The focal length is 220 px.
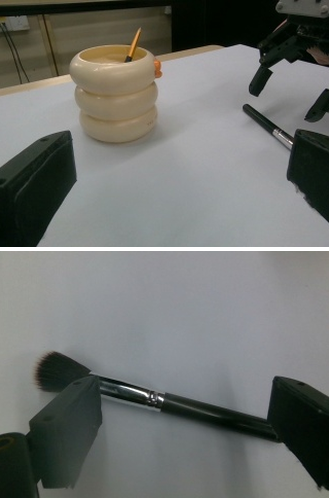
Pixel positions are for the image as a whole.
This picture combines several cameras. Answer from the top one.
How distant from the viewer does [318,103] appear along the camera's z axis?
0.828 ft

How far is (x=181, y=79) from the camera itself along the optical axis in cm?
45.5

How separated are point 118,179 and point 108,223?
1.95 inches

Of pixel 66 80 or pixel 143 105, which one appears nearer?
pixel 143 105

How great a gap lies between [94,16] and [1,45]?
579 millimetres

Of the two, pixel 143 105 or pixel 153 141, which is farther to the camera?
pixel 153 141

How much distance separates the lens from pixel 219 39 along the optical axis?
1438 mm

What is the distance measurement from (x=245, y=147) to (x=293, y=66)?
1.197 ft

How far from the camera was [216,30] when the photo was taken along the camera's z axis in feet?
4.719

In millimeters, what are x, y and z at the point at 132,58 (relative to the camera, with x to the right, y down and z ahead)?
(-41, -83, 282)

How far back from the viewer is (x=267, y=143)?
28.7 cm

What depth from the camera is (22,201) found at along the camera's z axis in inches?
2.38

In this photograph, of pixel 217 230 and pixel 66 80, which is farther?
pixel 66 80

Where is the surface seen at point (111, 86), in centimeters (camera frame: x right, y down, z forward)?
(-5.5, -3.8, 22.9)

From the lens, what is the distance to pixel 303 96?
40.4cm

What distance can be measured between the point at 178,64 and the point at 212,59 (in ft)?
0.328

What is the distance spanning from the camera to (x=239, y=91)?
415mm
